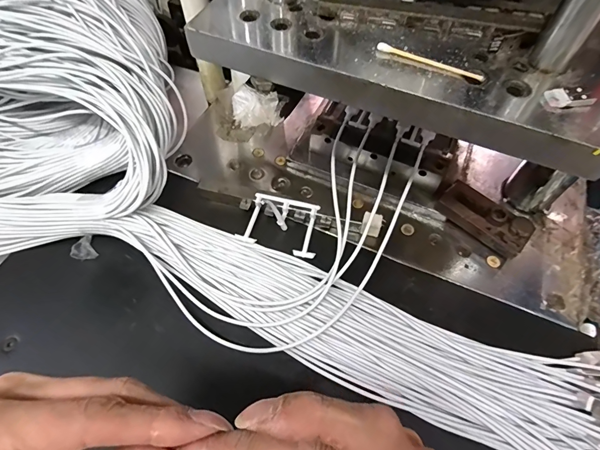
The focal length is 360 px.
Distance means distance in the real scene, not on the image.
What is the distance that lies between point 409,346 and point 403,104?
0.198 m

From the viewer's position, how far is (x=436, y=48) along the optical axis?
9.56 inches

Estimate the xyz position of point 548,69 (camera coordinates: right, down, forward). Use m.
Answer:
(0.156, -0.098, 0.229)

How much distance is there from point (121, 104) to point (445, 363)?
35.7 centimetres

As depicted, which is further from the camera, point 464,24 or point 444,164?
point 444,164

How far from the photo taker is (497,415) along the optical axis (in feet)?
0.935

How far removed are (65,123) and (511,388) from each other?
539 millimetres

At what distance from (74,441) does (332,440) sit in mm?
102

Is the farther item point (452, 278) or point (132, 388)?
point (452, 278)

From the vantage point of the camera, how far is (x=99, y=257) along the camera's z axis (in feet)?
1.221

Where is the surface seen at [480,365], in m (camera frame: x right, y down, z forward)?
(0.149, 0.116, 0.301)

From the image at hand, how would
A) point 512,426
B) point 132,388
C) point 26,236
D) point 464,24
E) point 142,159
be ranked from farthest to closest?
1. point 26,236
2. point 142,159
3. point 512,426
4. point 464,24
5. point 132,388

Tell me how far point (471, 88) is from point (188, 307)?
0.951ft

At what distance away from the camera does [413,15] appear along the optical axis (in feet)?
0.823

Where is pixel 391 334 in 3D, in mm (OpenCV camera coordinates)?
(79, 95, 315)

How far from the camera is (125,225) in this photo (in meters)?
0.360

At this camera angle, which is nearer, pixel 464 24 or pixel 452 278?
pixel 464 24

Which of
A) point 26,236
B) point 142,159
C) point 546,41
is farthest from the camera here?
point 26,236

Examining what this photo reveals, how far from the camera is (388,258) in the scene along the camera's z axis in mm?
367

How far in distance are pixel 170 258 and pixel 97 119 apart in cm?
21.0

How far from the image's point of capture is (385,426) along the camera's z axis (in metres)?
0.128

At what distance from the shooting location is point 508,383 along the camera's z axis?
29.0 centimetres

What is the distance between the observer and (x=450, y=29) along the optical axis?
251 mm
